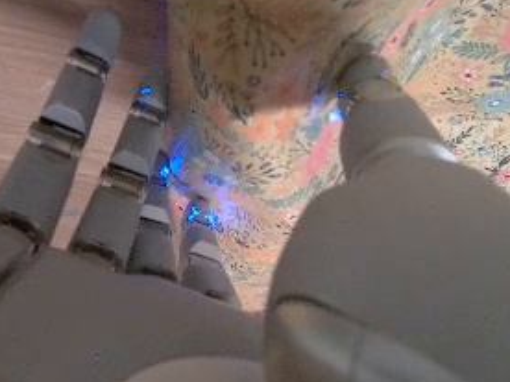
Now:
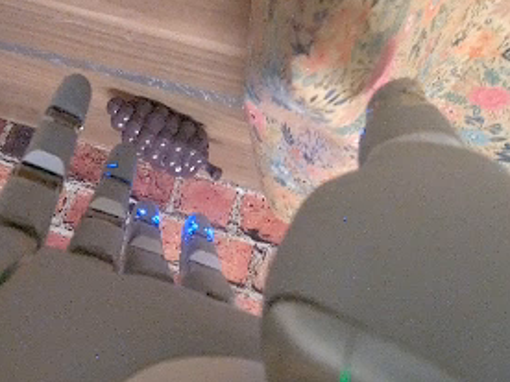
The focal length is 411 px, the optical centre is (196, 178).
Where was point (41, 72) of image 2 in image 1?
out of view
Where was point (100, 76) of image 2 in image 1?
out of view
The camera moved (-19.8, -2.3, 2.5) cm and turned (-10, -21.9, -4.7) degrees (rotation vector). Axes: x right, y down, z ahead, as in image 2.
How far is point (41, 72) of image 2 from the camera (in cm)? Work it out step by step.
In image 1: out of view, so can't triangulate
Estimated depth ≈ 45.3 cm
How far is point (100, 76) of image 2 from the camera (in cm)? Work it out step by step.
In image 1: out of view, so can't triangulate
Estimated depth ≈ 41.8 cm
